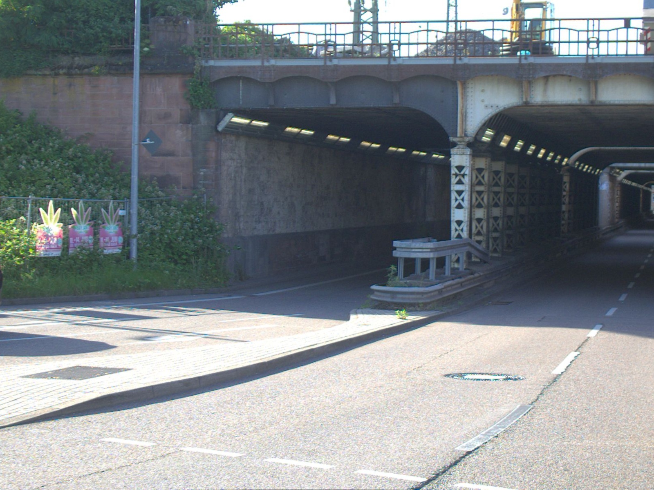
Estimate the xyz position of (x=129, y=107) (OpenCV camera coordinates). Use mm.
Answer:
(-5021, -3482, 35547)

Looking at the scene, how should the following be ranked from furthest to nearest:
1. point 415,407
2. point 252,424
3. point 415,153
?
point 415,153, point 415,407, point 252,424

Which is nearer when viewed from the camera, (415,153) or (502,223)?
(502,223)

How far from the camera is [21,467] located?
884 centimetres

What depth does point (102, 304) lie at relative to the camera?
2784 centimetres

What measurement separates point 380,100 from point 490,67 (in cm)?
290

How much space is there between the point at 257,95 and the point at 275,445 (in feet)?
85.5

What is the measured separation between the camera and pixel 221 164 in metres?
35.0

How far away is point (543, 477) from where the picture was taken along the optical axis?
8.93m

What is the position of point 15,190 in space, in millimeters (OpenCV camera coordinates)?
(-7332, -1262, 32838)

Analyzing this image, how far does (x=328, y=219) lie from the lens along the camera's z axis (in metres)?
44.7

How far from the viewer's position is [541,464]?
9.51 meters

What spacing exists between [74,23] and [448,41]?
969 cm

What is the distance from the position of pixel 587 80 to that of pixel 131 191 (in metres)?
11.3

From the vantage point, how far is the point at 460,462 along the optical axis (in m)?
9.50

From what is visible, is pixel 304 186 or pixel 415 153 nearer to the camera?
pixel 304 186

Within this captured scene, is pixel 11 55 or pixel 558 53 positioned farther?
pixel 11 55

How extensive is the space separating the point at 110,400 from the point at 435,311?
15.5 metres

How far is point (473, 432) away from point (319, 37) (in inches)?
959

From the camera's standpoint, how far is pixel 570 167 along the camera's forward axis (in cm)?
6049

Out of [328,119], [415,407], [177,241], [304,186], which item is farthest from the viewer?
[304,186]

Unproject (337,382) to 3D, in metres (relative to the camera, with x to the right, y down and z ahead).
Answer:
(0.11, 1.41, 14.45)

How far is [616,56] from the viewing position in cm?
3266
